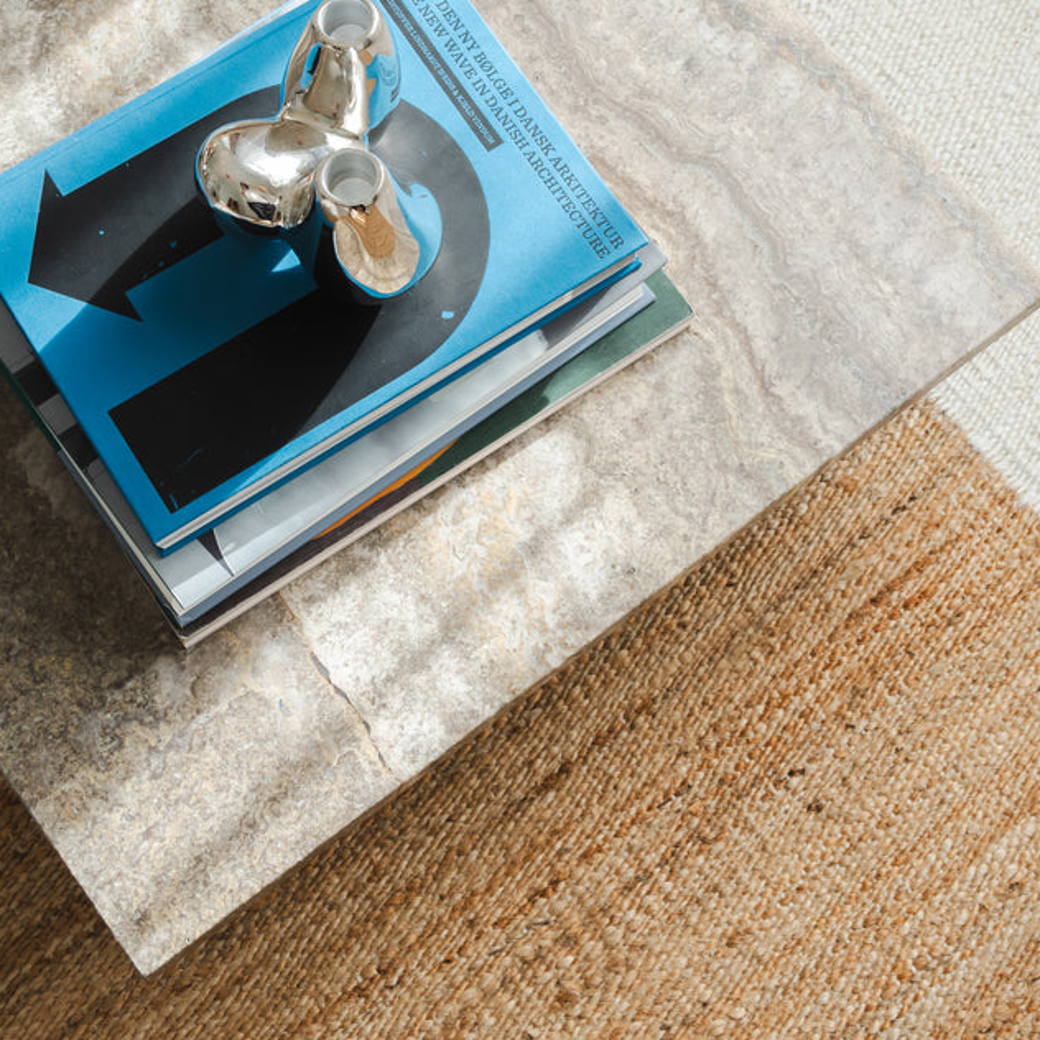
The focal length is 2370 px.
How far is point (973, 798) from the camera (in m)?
1.583
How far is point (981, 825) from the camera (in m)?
1.577
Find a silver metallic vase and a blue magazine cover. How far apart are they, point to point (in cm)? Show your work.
Silver metallic vase: pixel (323, 160), depth ≈ 118.5 cm
Blue magazine cover: pixel (250, 315), depth ≈ 123.0 cm
Gap in the image plane ≈ 8.8 cm
Depth gap = 123.0 - 118.5 = 4.5 cm
Straight-line distance = √(gap in the image plane² + depth gap²) = √(8.8² + 4.5²) = 9.9 cm
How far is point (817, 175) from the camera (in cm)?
133.8
